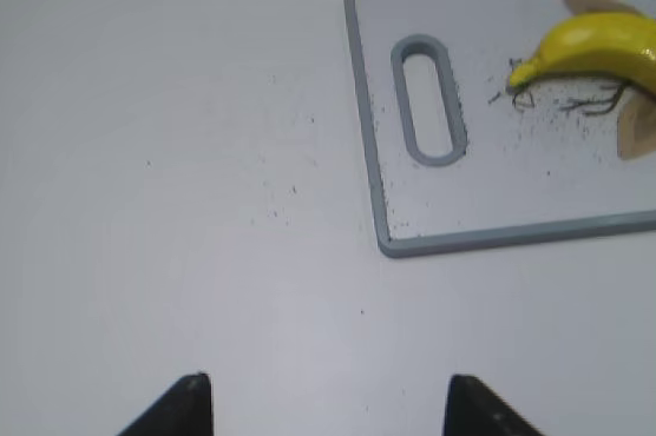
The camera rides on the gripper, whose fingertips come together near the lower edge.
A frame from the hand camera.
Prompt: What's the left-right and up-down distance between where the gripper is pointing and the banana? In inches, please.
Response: right by 7.7in, up by 2.8in

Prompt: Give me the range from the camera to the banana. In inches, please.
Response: 14.4in

